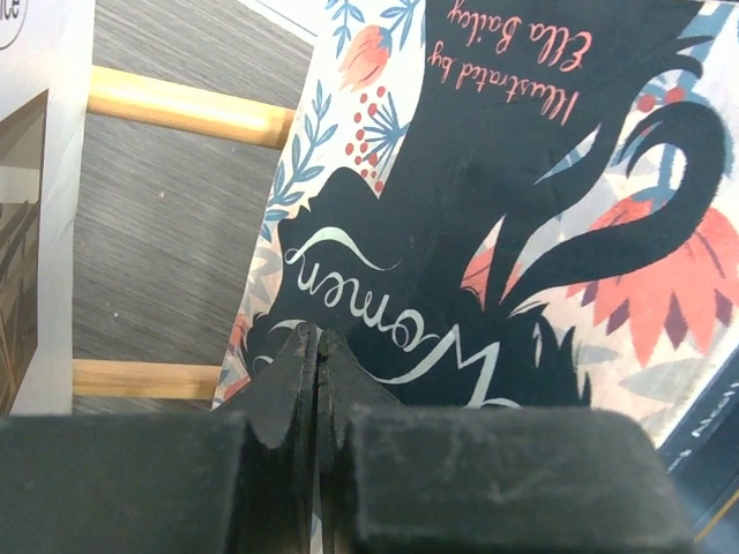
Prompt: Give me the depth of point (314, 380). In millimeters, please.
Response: ~103 mm

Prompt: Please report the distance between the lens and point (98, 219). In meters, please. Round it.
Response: ~0.25 m

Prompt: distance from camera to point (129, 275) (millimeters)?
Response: ~250 mm

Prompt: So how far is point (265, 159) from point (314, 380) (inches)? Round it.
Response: ~9 in

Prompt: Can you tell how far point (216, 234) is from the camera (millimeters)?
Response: ~277 mm

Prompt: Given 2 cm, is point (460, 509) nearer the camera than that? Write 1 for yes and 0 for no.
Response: 0

